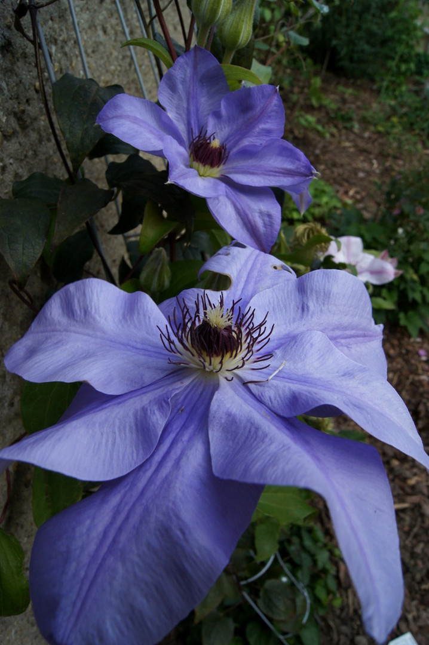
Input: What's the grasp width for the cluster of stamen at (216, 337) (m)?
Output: 0.034 m.
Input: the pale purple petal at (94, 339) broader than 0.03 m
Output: Yes.
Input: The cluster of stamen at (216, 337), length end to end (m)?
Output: 0.048 m.
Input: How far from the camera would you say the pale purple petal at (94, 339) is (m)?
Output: 0.274 m.
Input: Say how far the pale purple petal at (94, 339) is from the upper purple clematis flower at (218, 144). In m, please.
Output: 0.132 m.
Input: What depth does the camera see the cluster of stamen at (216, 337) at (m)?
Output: 0.278 m.
